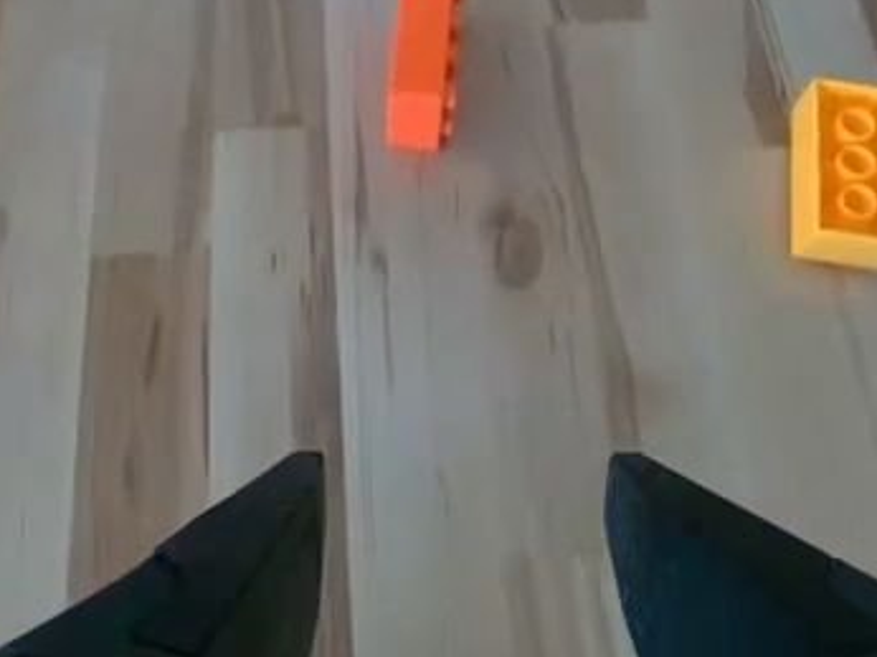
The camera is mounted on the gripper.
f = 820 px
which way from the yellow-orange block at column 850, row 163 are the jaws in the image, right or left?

left

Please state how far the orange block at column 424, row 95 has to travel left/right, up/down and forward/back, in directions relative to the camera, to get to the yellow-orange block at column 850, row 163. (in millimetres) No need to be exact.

right by 151 mm; down by 22 mm; forward by 4 mm

